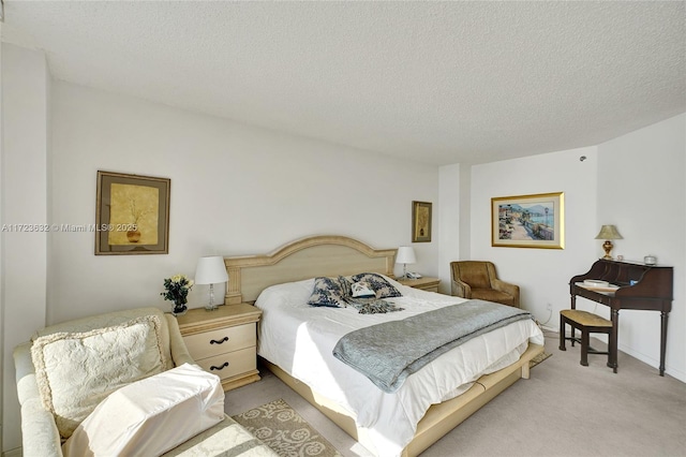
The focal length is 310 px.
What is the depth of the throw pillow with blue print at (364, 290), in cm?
342.4
